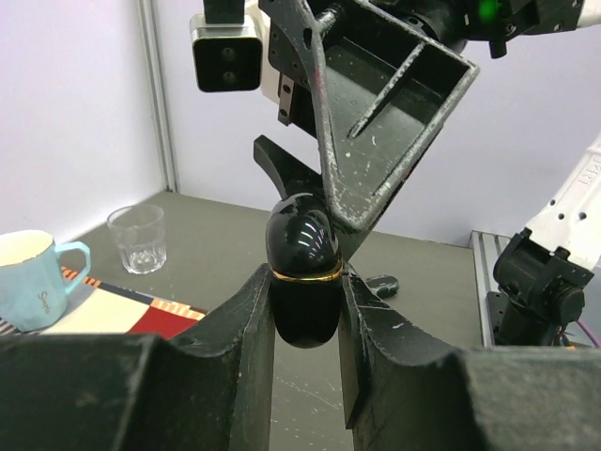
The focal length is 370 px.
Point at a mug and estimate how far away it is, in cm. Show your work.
Location: (34, 291)
Edges: (45, 232), (45, 326)
Apparent span = 326 - 232 = 94 px
Actual span: about 12.0 cm
Depth = focal length * actual span / apparent span = 370 * 12.0 / 94 = 47.2 cm
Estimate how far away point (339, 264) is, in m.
0.119
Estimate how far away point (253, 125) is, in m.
0.806
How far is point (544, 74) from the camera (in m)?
0.600
